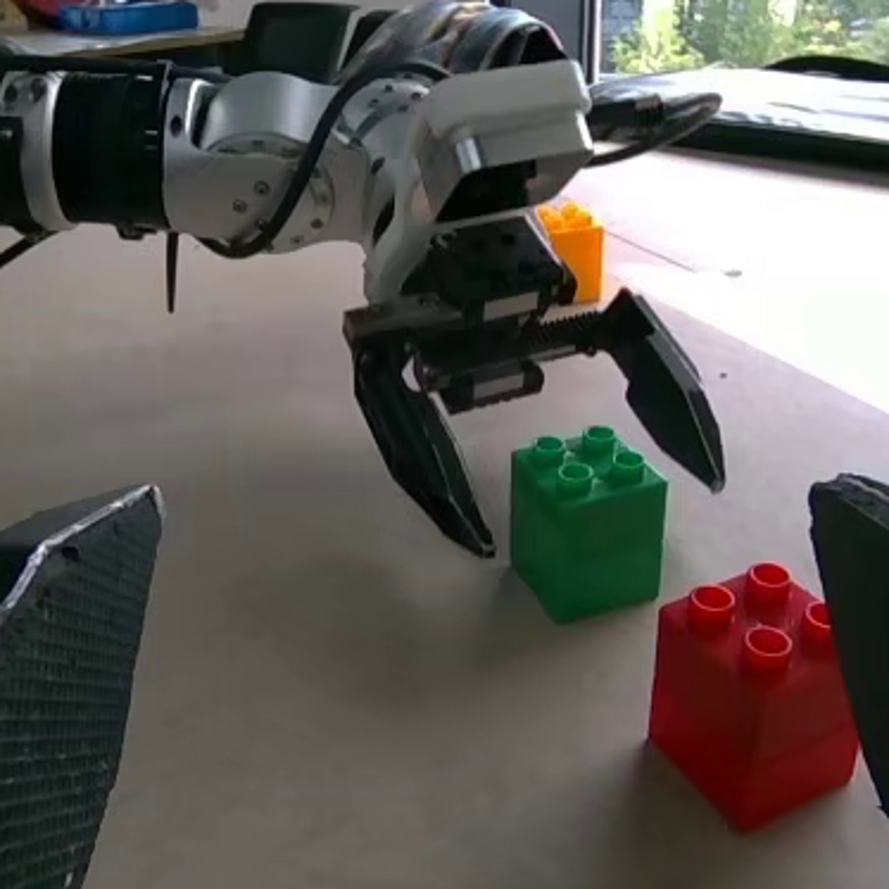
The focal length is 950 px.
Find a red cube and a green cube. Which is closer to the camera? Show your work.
Red cube: at (747, 702), depth ≈ 17.8 cm
Green cube: at (590, 502), depth ≈ 23.6 cm
Depths: 17.8 < 23.6
Closer: red cube
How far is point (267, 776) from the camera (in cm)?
20.7
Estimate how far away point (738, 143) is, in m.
0.699
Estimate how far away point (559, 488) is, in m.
0.237
